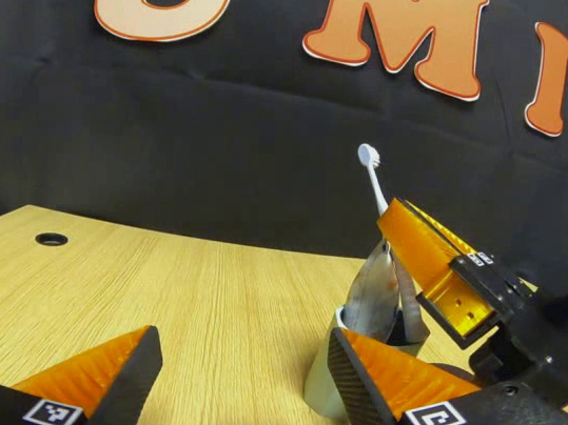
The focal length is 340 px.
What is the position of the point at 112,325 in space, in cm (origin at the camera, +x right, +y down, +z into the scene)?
(-17.7, 14.1, 30.7)

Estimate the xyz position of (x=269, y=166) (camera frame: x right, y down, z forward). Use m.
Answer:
(-0.026, -0.094, 0.603)

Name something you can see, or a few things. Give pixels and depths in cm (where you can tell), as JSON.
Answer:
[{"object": "white cup", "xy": [321, 379], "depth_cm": 24.9}, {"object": "toothbrush", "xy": [370, 164]}, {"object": "toothpaste tube", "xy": [377, 303], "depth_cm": 23.5}, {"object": "wooden desk", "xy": [114, 294], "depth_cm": 36.7}]

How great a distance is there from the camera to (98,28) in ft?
1.593

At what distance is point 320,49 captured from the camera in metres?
0.536

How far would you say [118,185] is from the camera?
1.933 feet

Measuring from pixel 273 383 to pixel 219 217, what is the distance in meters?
0.400

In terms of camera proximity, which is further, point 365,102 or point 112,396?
point 365,102

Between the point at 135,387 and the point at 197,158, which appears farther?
the point at 197,158

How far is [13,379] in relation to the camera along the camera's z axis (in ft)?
0.580

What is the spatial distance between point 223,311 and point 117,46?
55.6 centimetres

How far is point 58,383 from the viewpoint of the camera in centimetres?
8.2

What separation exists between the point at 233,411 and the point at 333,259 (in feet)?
1.521

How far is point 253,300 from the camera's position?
1.466 feet

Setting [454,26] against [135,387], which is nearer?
[135,387]

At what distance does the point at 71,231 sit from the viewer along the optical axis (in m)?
0.503

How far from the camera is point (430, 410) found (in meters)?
0.076

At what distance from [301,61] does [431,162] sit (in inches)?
13.22
